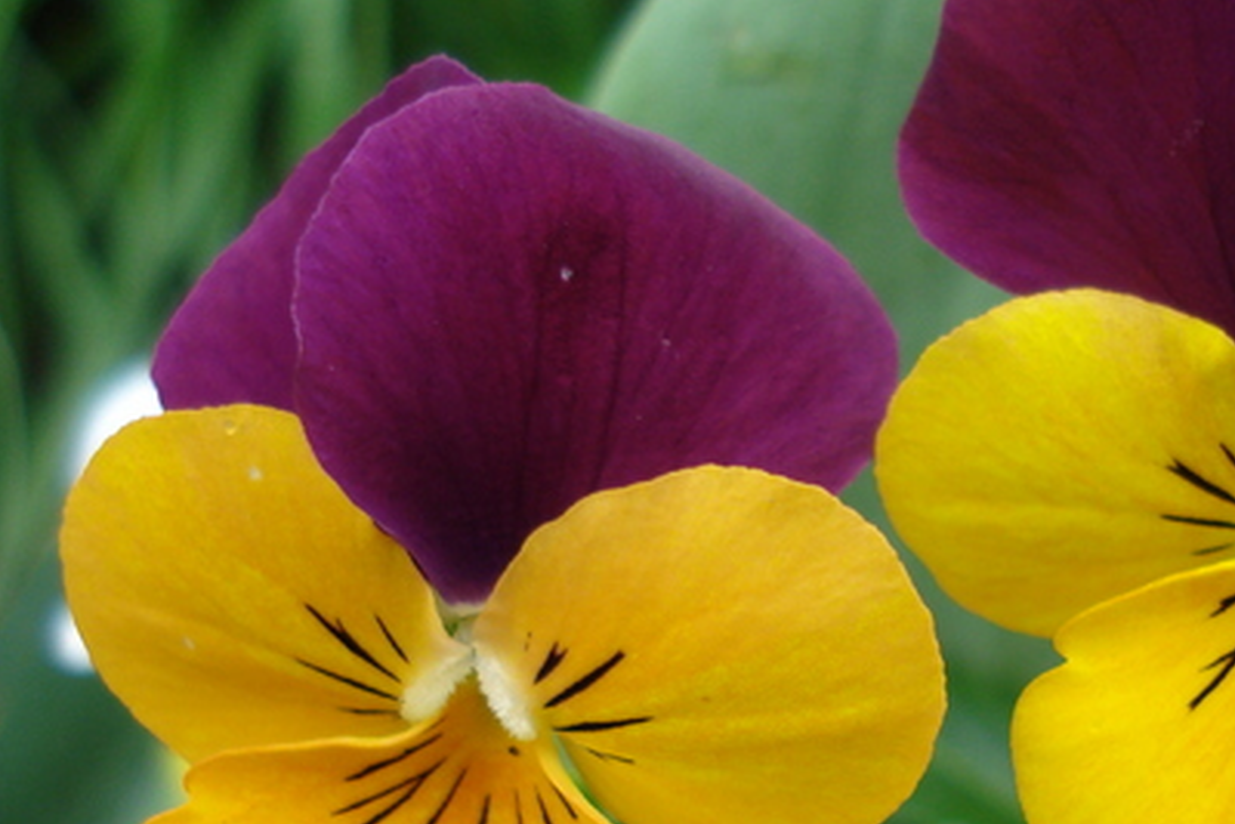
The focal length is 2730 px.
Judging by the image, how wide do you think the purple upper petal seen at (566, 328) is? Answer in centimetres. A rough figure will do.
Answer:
2 cm
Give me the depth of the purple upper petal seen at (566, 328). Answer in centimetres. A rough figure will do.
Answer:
10 cm
